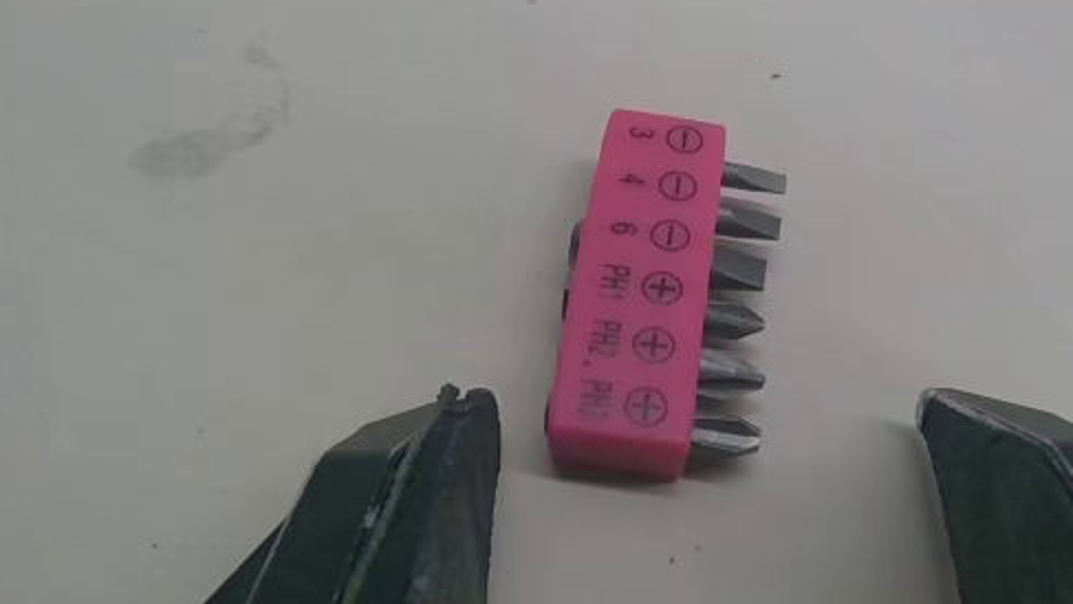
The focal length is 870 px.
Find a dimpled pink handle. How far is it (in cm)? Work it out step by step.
Pixel: (629, 351)
Edges: (572, 284), (705, 305)
Size in pixels = sqrt((705 - 572)^2 + (305 - 284)^2) = 135 px
True size ≈ 1.5 cm
Distance from the camera = focal length * true size / size in pixels = 870 * 1.5 / 135 = 9.7 cm
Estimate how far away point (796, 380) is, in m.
0.104
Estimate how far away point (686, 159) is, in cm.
10.6
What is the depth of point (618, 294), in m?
0.098
